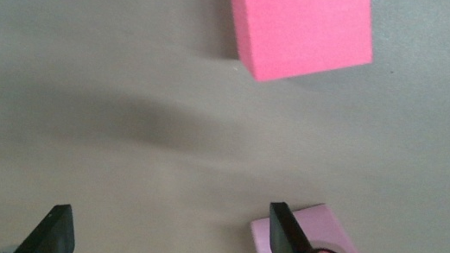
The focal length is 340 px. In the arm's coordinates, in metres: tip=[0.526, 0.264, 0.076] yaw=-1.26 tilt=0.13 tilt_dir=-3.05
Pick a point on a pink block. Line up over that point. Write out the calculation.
Pink block: pixel (301, 2)
Spot straight below the gripper: (181, 141)
Offset right in the image ≈ 0.063 m
Offset up in the image ≈ 0.097 m
Image right, in the arm's axes = (cos(yaw), sin(yaw)) = (cos(-1.26), sin(-1.26)) = (0.306, -0.952)
Image up, in the arm's axes = (-sin(yaw), cos(yaw)) = (0.952, 0.306)
Move = offset right × image right + offset up × image up = 0.063 × (0.306, -0.952) + 0.097 × (0.952, 0.306) = (0.112, -0.030) m
Target = tip + move = (0.526, 0.264) + (0.112, -0.030) = (0.638, 0.234) m
Distance to move = √(0.112² + (-0.030)²) = 0.116 m
Lined up before the move (within 0.02 m)? 0.116 ≥ 0.02, so no
